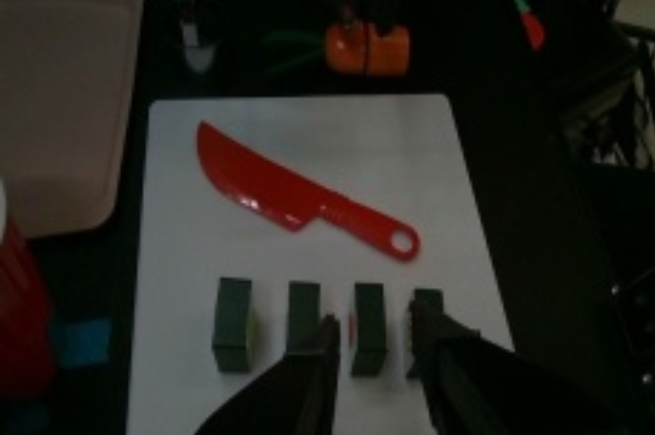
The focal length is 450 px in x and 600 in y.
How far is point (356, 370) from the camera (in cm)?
29.3
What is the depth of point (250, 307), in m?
0.277
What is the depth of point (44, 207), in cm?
31.5
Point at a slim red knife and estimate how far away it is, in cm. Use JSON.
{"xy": [241, 176], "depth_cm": 34.7}
